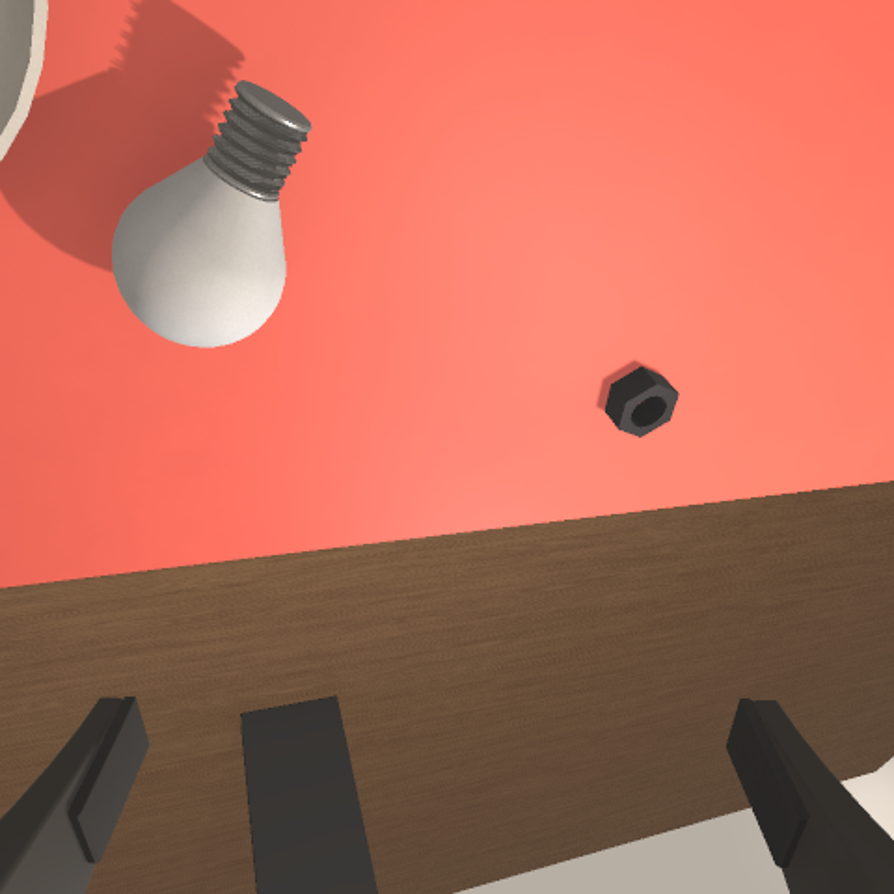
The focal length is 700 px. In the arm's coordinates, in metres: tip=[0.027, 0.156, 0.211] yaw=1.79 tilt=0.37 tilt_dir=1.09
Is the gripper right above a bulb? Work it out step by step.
Bulb: at (215, 230)
Where the gripper would land: (279, 215)
Error right in the image ≈ -0.024 m
Error up in the image ≈ 0.019 m (measured parallel to the ground, though from here the point appears below the landing spot)
Image right, in the arm's axes = (cos(yaw), sin(yaw)) = (cos(1.79), sin(1.79)) = (-0.217, 0.976)
Image up, in the arm's axes = (-sin(yaw), cos(yaw)) = (-0.976, -0.217)
Move = error right × image right + error up × image up = -0.024 × (-0.217, 0.976) + 0.019 × (-0.976, -0.217) = (-0.013, -0.028) m
Goal = tip + move = (0.027, 0.156) + (-0.013, -0.028) = (0.014, 0.128) m
Length of the move = √((-0.013)² + (-0.028)²) = 0.031 m
Lined up (within 0.02 m)? 0.031 ≥ 0.02, so no
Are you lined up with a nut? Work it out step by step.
Nut: at (645, 412)
Where the gripper would land: (279, 215)
Error right in the image ≈ 0.182 m
Error up in the image ≈ -0.135 m
Image right, in the arm's axes = (cos(yaw), sin(yaw)) = (cos(1.79), sin(1.79)) = (-0.217, 0.976)
Image up, in the arm's axes = (-sin(yaw), cos(yaw)) = (-0.976, -0.217)
Move = error right × image right + error up × image up = 0.182 × (-0.217, 0.976) + (-0.135) × (-0.976, -0.217) = (0.092, 0.207) m
Goal = tip + move = (0.027, 0.156) + (0.092, 0.207) = (0.119, 0.363) m
Length of the move = √(0.092² + 0.207²) = 0.227 m
Lined up (within 0.02 m)? 0.227 ≥ 0.02, so no
